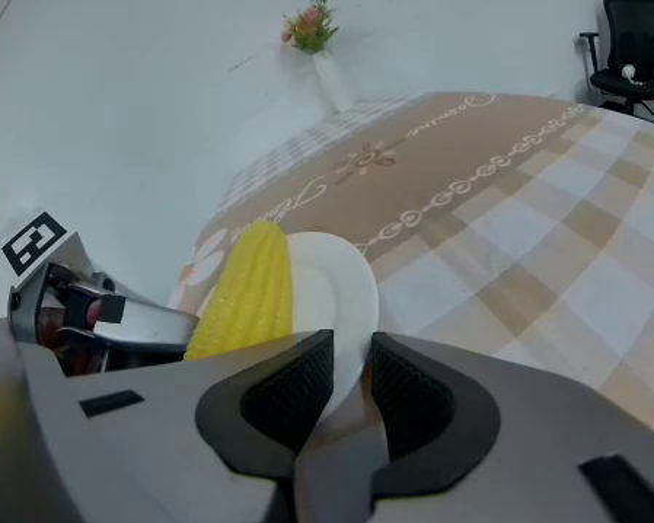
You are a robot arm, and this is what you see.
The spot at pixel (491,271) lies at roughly 3.9 inches from the camera.
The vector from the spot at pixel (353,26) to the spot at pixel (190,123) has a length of 25.6 inches.
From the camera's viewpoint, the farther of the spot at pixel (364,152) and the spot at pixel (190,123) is the spot at pixel (190,123).
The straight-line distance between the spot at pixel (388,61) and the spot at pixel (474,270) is 33.6 inches.
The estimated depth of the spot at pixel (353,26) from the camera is 18.9 inches.
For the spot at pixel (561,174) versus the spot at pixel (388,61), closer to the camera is the spot at pixel (561,174).
